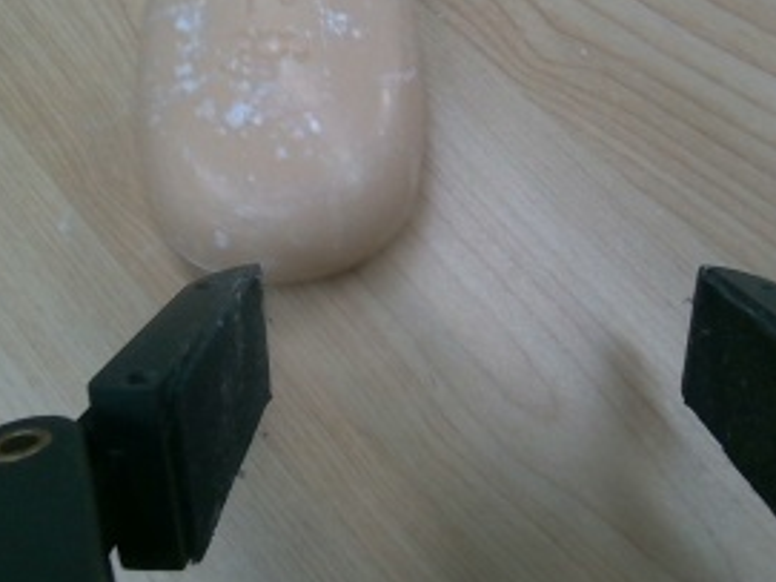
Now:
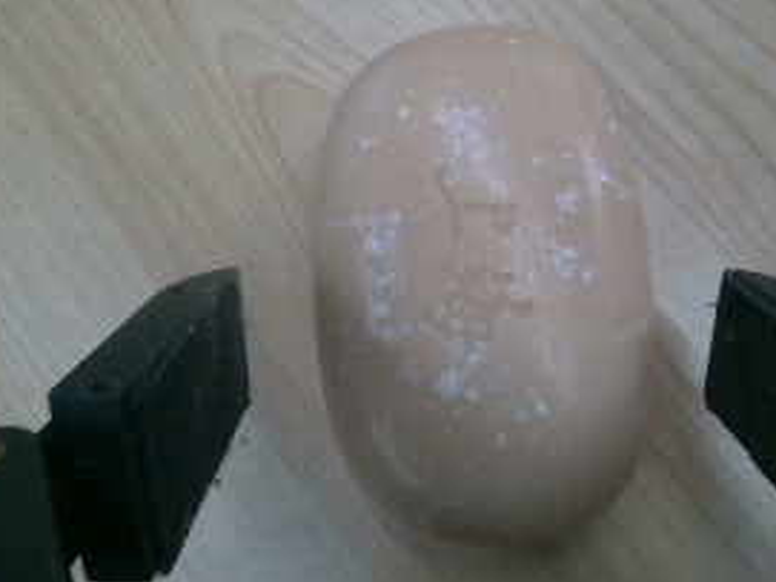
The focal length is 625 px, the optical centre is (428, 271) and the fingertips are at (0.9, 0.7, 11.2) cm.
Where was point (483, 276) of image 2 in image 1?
[270, 35]
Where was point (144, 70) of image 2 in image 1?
out of view
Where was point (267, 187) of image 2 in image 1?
[116, 43]
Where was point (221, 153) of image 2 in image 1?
[77, 20]
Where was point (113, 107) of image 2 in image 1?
out of view
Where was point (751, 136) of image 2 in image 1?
out of view
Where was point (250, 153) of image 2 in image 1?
[102, 18]
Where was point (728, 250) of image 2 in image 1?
[504, 68]
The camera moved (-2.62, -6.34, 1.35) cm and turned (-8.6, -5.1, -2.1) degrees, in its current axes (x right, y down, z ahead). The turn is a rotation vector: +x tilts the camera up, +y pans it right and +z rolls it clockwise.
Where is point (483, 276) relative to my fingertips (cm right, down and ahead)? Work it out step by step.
Same point in image 1: (270, 35)
Lens distortion: small
Corrected for the turn = (270, 35) rotated by (8.6, 5.1, 2.1) degrees = (330, -79)
Shift in y = -79 − 276 = -355 px
Pixels from centre = -79 − 271 = -350 px
Depth = (focal length × move down − pixels from centre × move ahead) ÷ shift = (625 × (-6.34) − (-350) × 1.35) ÷ (-355) = (-3962.5 − (-472.5)) ÷ (-355) = -3490 ÷ (-355) = 9.8 cm
Right of the camera = (x − centre x) × depth ÷ focal length = (483 − 428) × 9.8 ÷ 625 = 0.9 cm
Down from the camera = (y − centre y) × depth ÷ focal length = (276 − 271) × 9.8 ÷ 625 = 0.1 cm
Offset = (right, down, depth) − fingertips = (0.9, 0.1, 9.8) − (0.9, 0.7, 11.2) = (0.0, -0.6, -1.4) cm
Would the fingertips close on that exact spot? yes
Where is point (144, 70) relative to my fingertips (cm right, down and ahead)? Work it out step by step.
Same point in image 1: out of view, so can't triangulate
Estimated depth ≈ 14.4 cm
Right of the camera = (x − centre x) × depth ÷ focal length = (144 − 428) × 14.4 ÷ 625 = -6.5 cm
Down from the camera = (y − centre y) × depth ÷ focal length = (70 − 271) × 14.4 ÷ 625 = -4.6 cm
Offset = (right, down, depth) − fingertips = (-6.5, -4.6, 14.4) − (0.9, 0.7, 11.2) = (-7.4, -5.3, 3.2) cm
Would the fingertips close on that exact spot? no
